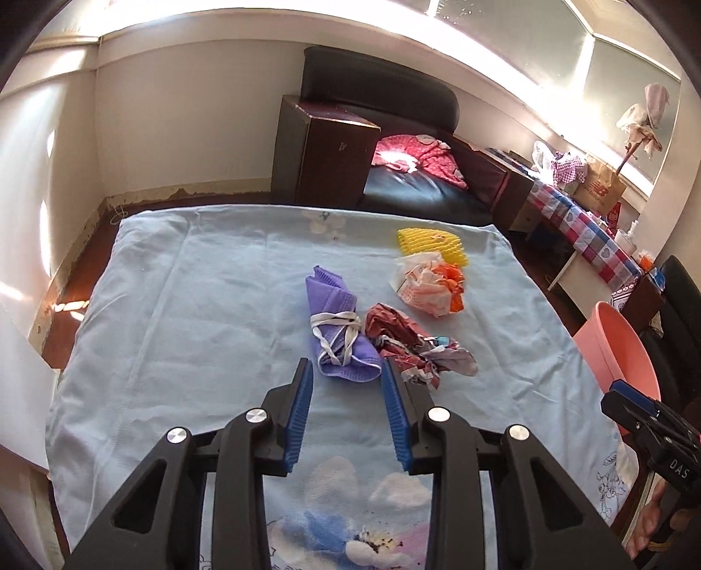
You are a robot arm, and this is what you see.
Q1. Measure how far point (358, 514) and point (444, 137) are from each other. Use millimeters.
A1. about 1367 mm

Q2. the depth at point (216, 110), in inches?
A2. about 35.0 in

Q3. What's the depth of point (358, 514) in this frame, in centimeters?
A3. about 11.7 cm

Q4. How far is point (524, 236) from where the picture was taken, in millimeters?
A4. about 1754 mm

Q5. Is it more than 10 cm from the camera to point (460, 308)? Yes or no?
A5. yes

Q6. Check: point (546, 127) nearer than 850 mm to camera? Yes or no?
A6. no

